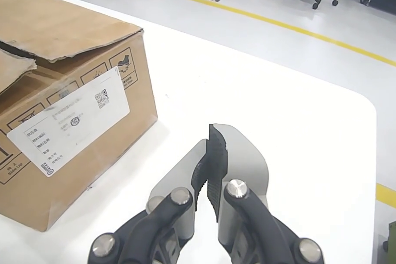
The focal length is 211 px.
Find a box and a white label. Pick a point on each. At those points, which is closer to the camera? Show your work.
Box: at (27, 92), depth ≈ 18.0 cm
White label: at (67, 121), depth ≈ 22.2 cm
Depths: 18.0 < 22.2
Answer: box
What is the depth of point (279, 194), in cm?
31.2
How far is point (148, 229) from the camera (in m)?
0.07
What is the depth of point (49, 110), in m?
0.20
